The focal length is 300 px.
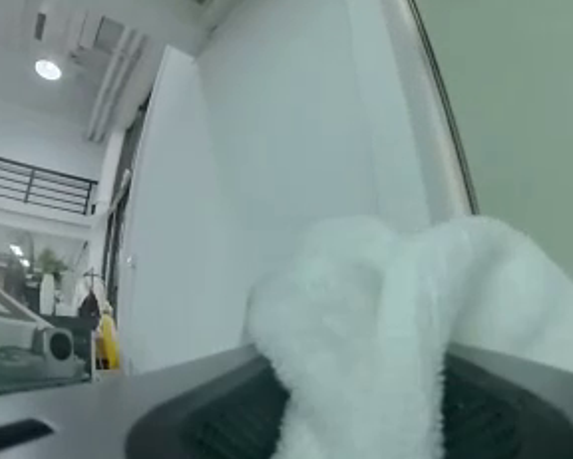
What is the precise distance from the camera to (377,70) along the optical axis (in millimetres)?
537

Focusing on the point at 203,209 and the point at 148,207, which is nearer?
the point at 203,209

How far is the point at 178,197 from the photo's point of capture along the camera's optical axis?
1438 mm

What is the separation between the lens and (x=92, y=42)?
164.24 inches

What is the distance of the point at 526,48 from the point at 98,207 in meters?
6.127

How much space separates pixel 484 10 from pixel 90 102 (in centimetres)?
694.8

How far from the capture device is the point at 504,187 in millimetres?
467

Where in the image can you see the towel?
[396, 324]

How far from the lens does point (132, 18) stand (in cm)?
140.1

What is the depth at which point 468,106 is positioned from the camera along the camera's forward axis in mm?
537

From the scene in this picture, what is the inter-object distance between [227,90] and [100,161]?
19.272 ft

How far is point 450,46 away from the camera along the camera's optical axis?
58.1cm

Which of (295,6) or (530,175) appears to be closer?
(530,175)

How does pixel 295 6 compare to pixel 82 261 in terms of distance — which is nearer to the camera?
pixel 295 6

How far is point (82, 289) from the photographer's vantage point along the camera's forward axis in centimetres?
417.6

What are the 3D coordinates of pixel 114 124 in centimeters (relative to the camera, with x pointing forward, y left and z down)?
(539.1, 337.9, -191.5)

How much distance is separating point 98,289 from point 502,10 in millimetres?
5120

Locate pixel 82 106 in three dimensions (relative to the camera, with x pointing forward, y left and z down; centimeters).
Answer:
(546.6, 425.6, -234.1)
